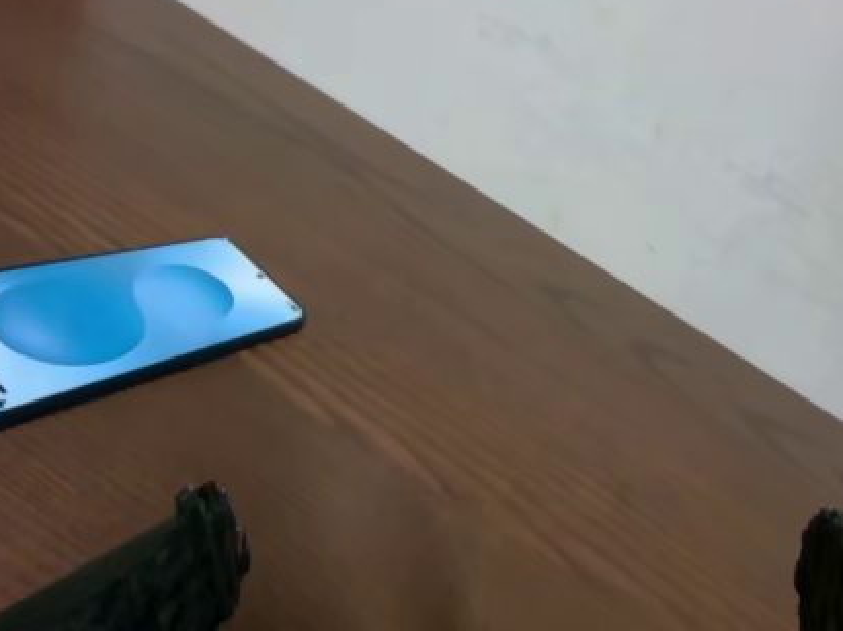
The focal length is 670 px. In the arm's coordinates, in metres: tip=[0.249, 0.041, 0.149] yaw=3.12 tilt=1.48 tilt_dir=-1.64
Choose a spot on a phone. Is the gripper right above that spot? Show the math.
Phone: pixel (87, 328)
Spot straight below the gripper: below the image
Gap right in the image ≈ -0.125 m
Gap up in the image ≈ 0.171 m
Image right, in the arm's axes = (cos(yaw), sin(yaw)) = (cos(3.12), sin(3.12)) = (-1.000, 0.022)
Image up, in the arm's axes = (-sin(yaw), cos(yaw)) = (-0.022, -1.000)
Move = gap right × image right + gap up × image up = -0.125 × (-1.000, 0.022) + 0.171 × (-0.022, -1.000) = (0.121, -0.174) m
Target = tip + move = (0.249, 0.041) + (0.121, -0.174) = (0.370, -0.133) m
Length of the move = √(0.121² + (-0.174)²) = 0.212 m
Lined up (within 0.02 m)? 0.212 ≥ 0.02, so no
